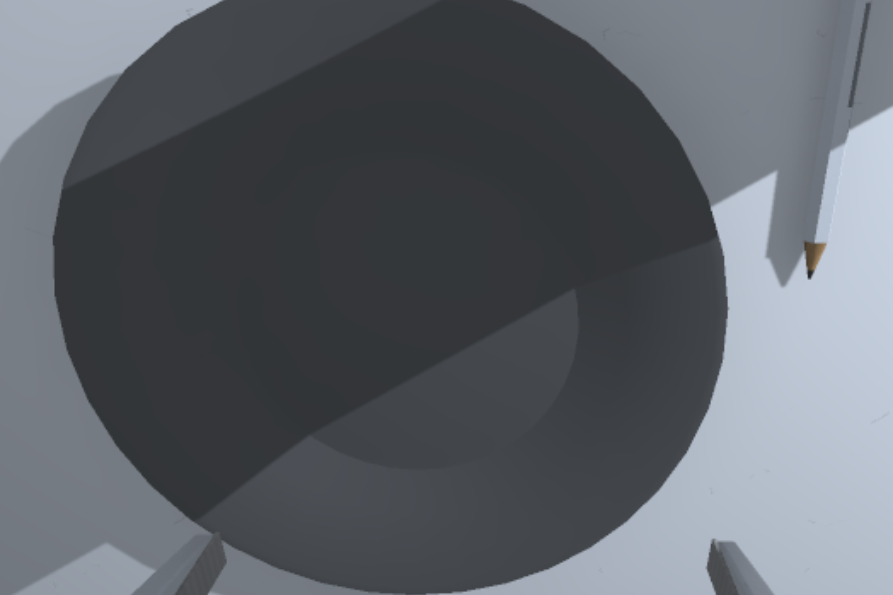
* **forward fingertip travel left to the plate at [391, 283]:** 0.07 m
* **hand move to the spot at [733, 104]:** Right: 0.07 m, up: 0.08 m, forward: 0.08 m
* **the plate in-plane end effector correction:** Left: 0.03 m, up: 0.04 m
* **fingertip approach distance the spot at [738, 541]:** 0.08 m
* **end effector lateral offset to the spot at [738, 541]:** Right: 0.09 m
